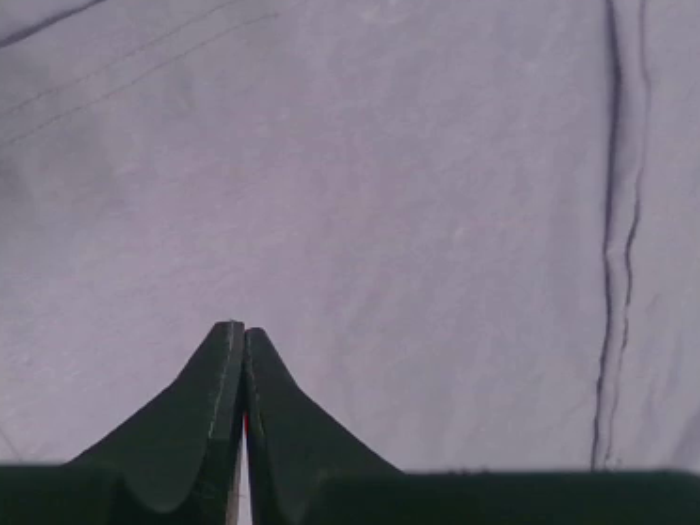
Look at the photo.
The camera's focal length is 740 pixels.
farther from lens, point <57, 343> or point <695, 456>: Point <695, 456>.
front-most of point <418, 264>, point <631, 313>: Point <418, 264>.
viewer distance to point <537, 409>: 0.316 meters.
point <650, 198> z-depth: 0.282 meters.
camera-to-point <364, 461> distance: 0.082 meters.
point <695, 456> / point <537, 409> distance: 0.164 meters.
